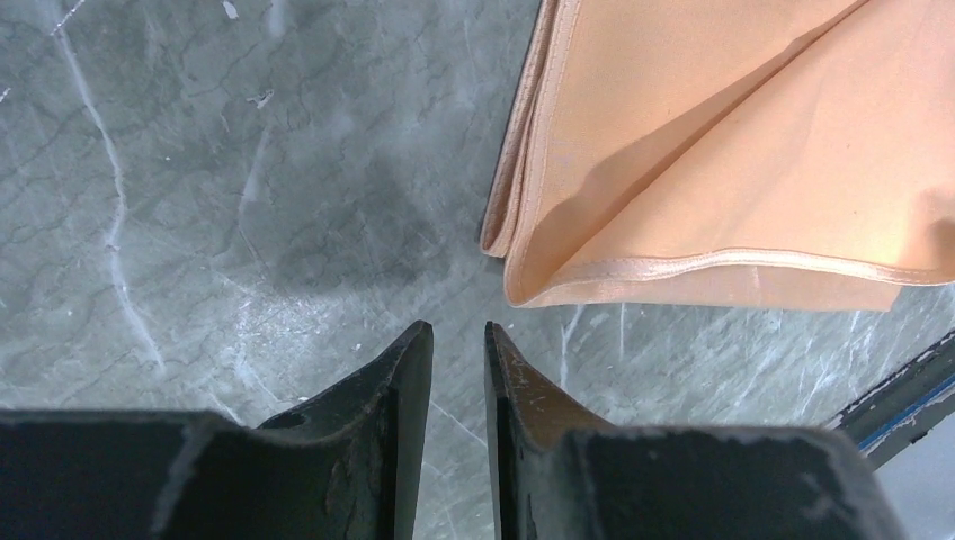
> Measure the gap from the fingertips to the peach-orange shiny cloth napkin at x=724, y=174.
about 12.1 centimeters
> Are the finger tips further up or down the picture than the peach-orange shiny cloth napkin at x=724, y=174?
down
